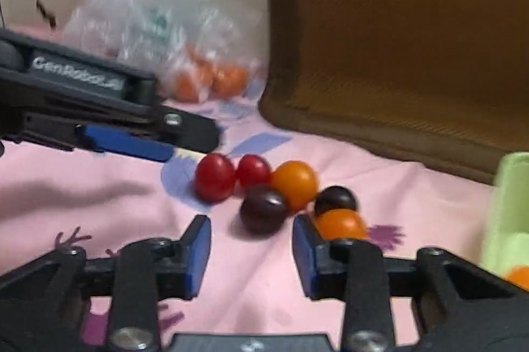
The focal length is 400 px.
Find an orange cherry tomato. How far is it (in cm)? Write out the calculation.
Location: (295, 181)
Edges: (281, 164), (310, 201)
Size in the image = √((310 - 281)² + (201 - 164)²) = 47 px
Physical size ≈ 3.0 cm
Distance = focal length × physical size / size in the image = 400 × 3.0 / 47 = 25.5 cm
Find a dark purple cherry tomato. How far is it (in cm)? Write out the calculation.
Location: (263, 210)
Edges: (251, 188), (273, 233)
Size in the image = √((273 - 251)² + (233 - 188)²) = 50 px
Physical size ≈ 3.1 cm
Distance = focal length × physical size / size in the image = 400 × 3.1 / 50 = 24.8 cm
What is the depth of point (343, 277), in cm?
9.3
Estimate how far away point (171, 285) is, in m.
0.09
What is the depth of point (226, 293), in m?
0.19
